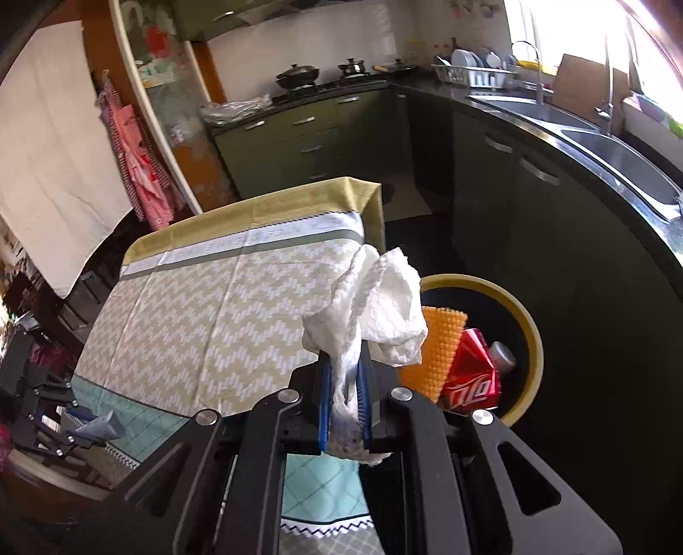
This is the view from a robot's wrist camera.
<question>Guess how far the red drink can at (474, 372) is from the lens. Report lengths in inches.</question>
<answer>10.5 inches.</answer>
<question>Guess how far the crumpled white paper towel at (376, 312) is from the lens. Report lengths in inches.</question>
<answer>4.6 inches.</answer>
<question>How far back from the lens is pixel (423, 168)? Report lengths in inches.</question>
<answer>52.2 inches.</answer>
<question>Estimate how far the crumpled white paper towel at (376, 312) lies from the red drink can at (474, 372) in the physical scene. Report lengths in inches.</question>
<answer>8.9 inches.</answer>
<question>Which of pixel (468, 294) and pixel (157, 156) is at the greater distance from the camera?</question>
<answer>Pixel (157, 156).</answer>
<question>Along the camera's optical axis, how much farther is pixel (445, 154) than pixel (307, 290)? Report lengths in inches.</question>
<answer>25.0 inches.</answer>
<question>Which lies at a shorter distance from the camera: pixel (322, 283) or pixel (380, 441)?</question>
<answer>Pixel (380, 441).</answer>
